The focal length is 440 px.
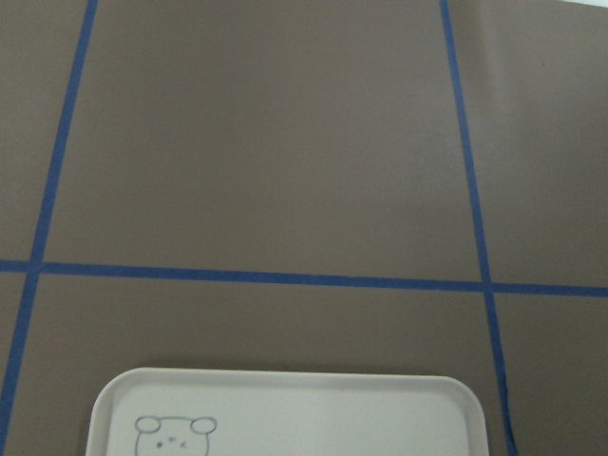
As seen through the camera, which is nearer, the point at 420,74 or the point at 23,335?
the point at 23,335

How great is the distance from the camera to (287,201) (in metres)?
0.42

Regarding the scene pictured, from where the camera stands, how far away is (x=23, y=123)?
1.322 feet

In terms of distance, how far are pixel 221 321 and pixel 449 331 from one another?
0.669 feet

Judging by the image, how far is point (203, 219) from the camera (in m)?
0.40

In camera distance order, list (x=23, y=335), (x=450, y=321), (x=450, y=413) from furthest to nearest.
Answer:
1. (x=450, y=321)
2. (x=450, y=413)
3. (x=23, y=335)

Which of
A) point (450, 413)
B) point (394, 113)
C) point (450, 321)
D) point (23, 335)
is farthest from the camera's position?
point (394, 113)

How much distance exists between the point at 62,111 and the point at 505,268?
450 mm

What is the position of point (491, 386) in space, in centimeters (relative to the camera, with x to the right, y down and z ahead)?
(16.5, 13.7, 39.0)

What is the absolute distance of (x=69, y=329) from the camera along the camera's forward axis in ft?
1.15

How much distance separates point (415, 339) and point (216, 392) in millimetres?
177

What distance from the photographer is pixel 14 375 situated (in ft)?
1.09

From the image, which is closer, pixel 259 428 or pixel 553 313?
pixel 259 428

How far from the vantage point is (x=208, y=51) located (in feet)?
1.52

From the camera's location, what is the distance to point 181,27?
0.47m

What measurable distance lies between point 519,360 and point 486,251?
10.5cm

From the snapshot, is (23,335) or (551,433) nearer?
(23,335)

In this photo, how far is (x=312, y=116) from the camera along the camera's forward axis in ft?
1.50

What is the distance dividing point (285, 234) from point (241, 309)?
0.260 ft

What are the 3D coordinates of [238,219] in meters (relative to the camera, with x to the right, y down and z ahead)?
(-0.060, -0.010, 0.405)

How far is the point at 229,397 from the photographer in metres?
0.35

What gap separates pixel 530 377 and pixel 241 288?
27.2cm

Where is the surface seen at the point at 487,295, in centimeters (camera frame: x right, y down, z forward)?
(17.4, 6.2, 41.9)
